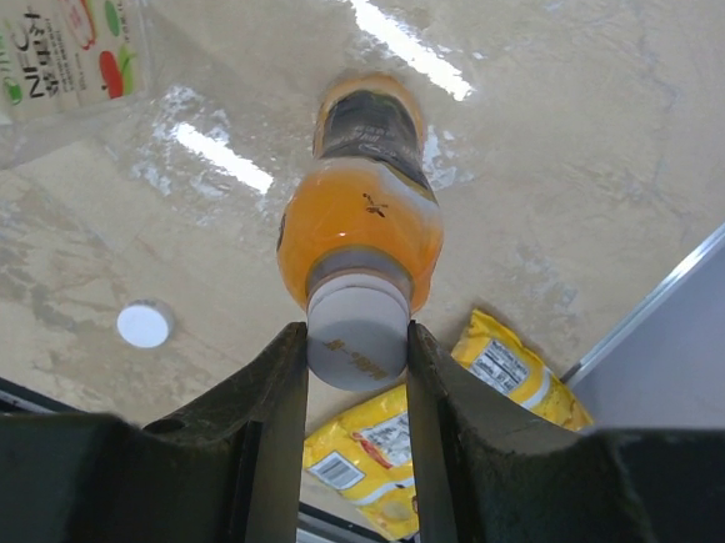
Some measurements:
Q: the point at <358, 466> vs the white cap seen at <355, 326>, which is further away
A: The point at <358, 466>.
Q: camera to the orange bottle seen at <359, 217> distance pls
A: 14.9 cm.
Q: Please compute the straight-line distance between the white cap seen at <355, 326> and the point at <358, 466>.
A: 33.9 cm.
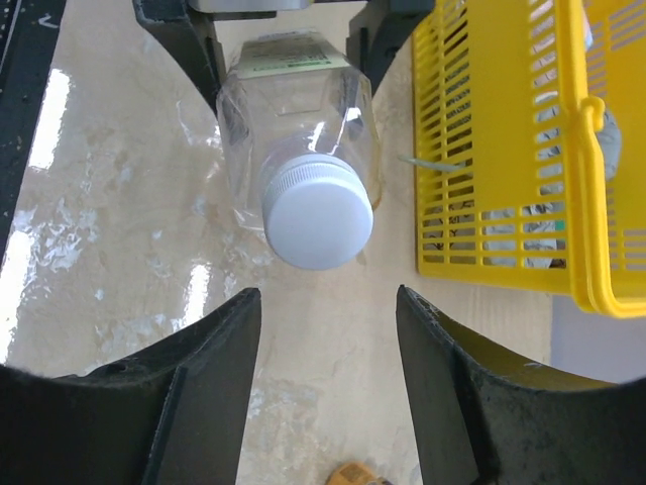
Q: the point at <253, 402> vs the point at <441, 111>, which is further away
A: The point at <441, 111>.
Q: camera to the point at <145, 261> distance pls
A: 36.1 cm.
Q: Please compute the straight-line distance between the point at <145, 261> and the white ridged cap seen at <316, 217>.
A: 27.5 cm.
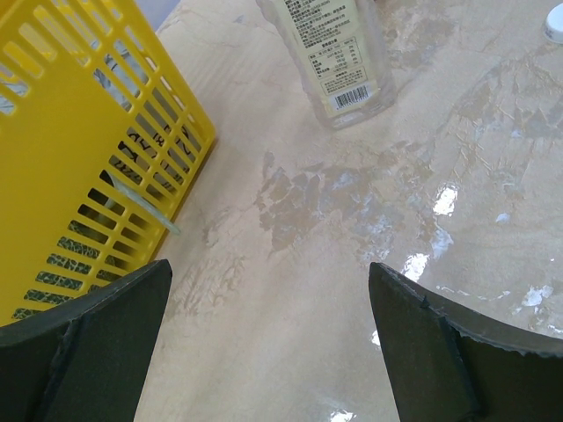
Q: the point at <241, 388> vs the point at <23, 42>, which is further away
A: The point at <241, 388>.
Q: camera to the point at <369, 312> distance pls
A: 26.5 cm.
Q: Please compute the straight-line distance between the point at <241, 388> and the point at <23, 42>.
A: 28.7 cm.
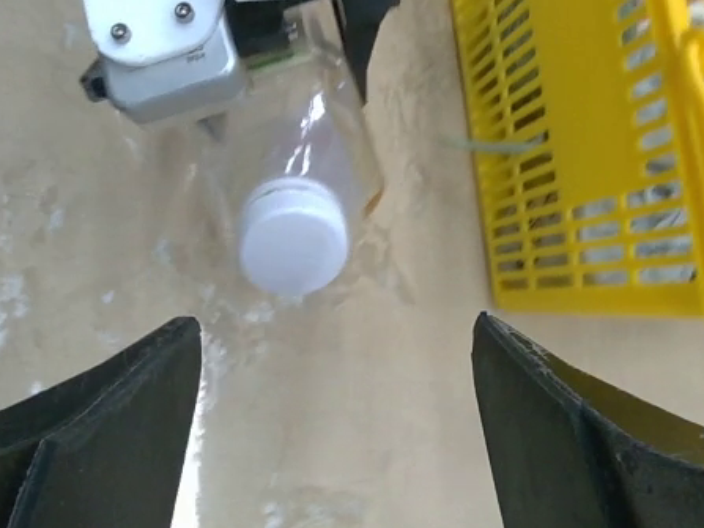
Q: the point at <218, 41> vs the point at <611, 284>, which is further away
A: The point at <611, 284>.
Q: camera to the point at <150, 148> distance pls
A: 43.3 cm.
Q: Please compute the straight-line distance between the point at <218, 41> and the point at <84, 410>.
A: 12.7 cm.
